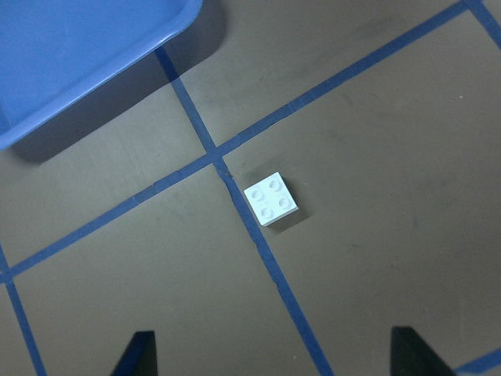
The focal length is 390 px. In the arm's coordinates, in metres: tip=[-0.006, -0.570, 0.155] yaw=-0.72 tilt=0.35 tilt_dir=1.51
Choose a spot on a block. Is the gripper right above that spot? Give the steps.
Block: at (271, 201)
Spot straight below the gripper: (301, 301)
Offset right in the image ~ -0.017 m
Offset up in the image ~ 0.078 m
Image right, in the arm's axes = (cos(yaw), sin(yaw)) = (cos(-0.72), sin(-0.72)) = (0.752, -0.659)
Image up, in the arm's axes = (-sin(yaw), cos(yaw)) = (0.659, 0.752)
Move = offset right * image right + offset up * image up = -0.017 * (0.752, -0.659) + 0.078 * (0.659, 0.752) = (0.039, 0.070) m
Goal = tip + move = (-0.006, -0.570) + (0.039, 0.070) = (0.033, -0.500) m
Length of the move = sqrt(0.039**2 + 0.070**2) = 0.080 m
Lined up (within 0.02 m)? 0.080 >= 0.02, so no
